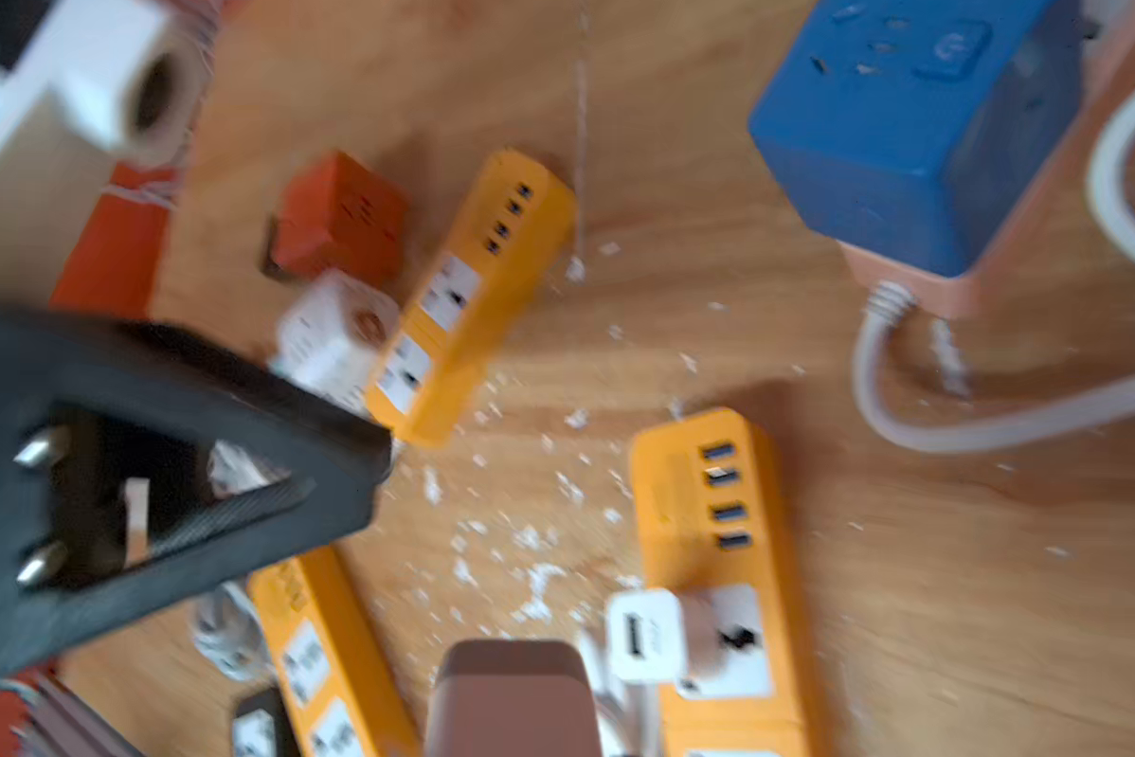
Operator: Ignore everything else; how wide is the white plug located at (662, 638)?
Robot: 3.8 cm.
